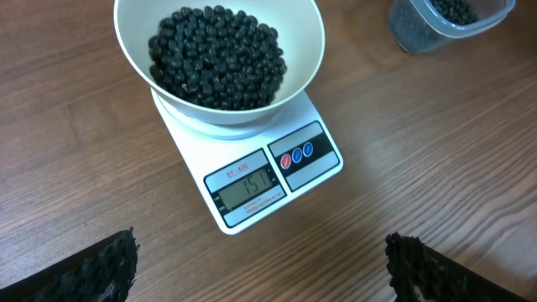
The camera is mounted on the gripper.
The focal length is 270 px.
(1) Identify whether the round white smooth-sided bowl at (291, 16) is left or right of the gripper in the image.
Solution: right
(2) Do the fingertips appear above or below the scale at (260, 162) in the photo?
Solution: below
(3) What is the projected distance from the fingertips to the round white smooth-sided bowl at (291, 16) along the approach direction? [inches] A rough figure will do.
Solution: 9 in
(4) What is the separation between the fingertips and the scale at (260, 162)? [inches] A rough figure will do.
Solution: 7 in
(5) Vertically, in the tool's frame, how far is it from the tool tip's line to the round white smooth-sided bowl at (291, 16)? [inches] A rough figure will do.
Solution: 3 in up
